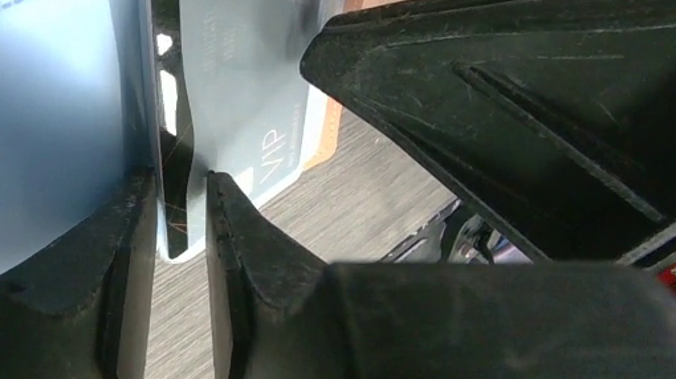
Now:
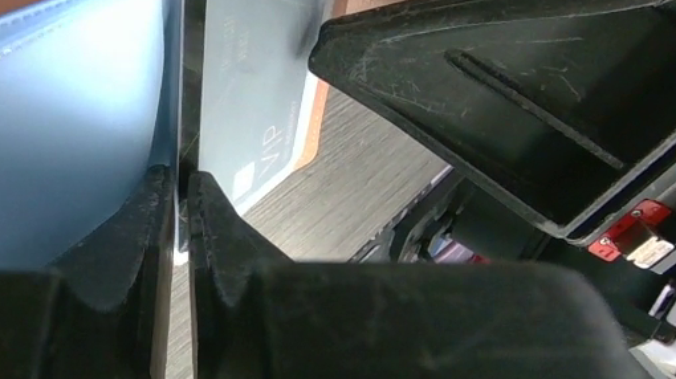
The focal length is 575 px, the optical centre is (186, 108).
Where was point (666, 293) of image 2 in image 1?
out of view
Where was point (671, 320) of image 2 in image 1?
out of view
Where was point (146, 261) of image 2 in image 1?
on the gripper
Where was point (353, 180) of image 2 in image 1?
[373, 180]
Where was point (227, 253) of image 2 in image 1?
on the gripper
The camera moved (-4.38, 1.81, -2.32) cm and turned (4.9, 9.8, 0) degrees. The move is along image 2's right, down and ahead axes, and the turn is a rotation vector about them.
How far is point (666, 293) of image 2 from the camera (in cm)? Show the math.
Match in image 1: out of view, so can't triangulate
Depth ≈ 35.1 cm
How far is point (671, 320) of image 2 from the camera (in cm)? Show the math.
Match in image 1: out of view, so can't triangulate
Depth ≈ 34.5 cm
